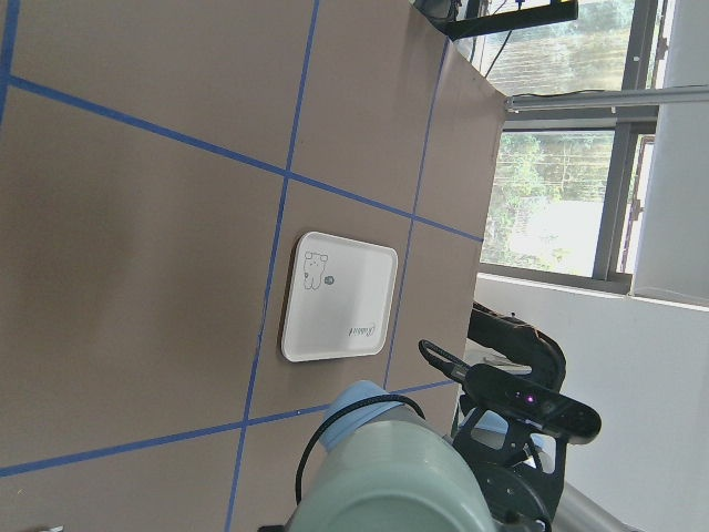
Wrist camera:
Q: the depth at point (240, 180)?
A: 0.734 metres
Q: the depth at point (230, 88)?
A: 0.698 metres
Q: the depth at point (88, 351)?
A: 0.594 metres
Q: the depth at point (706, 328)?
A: 1.936 metres
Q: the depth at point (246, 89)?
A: 0.718 metres
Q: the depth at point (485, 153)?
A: 1.370 metres
